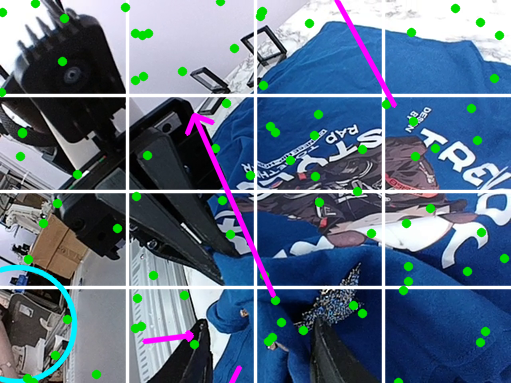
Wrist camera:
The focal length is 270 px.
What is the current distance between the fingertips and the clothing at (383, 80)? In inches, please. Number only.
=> 11.7
